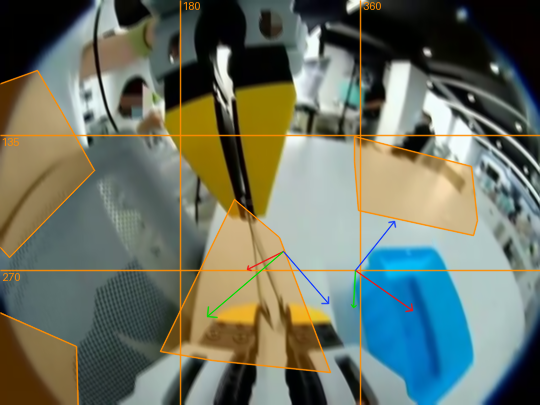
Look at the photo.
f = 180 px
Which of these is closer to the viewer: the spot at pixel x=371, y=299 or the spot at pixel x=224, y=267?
The spot at pixel x=371, y=299

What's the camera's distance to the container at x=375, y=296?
About 13.3 cm

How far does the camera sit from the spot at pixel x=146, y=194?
About 14.3 cm

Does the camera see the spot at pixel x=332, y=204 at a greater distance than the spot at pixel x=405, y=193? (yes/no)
No

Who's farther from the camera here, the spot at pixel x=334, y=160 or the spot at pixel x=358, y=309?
The spot at pixel x=334, y=160

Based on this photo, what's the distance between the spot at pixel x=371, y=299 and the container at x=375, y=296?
About 0.8 cm

